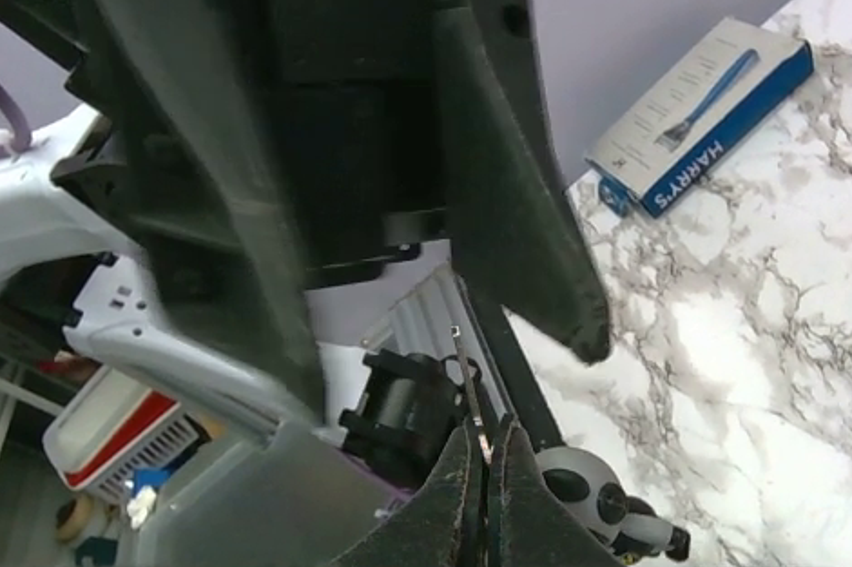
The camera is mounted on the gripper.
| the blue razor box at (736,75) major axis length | 209 mm |
